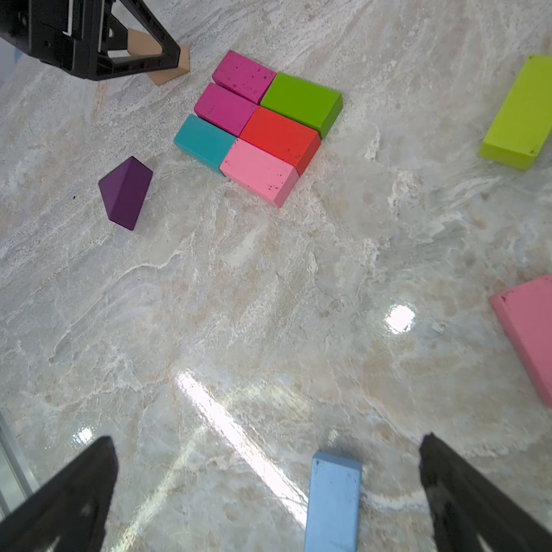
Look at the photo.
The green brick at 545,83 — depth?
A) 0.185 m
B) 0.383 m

A

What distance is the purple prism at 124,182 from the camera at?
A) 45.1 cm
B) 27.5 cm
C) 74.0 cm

B

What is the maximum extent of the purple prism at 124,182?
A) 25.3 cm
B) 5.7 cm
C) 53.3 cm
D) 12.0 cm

B

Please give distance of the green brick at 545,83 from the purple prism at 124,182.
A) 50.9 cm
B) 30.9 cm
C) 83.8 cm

B

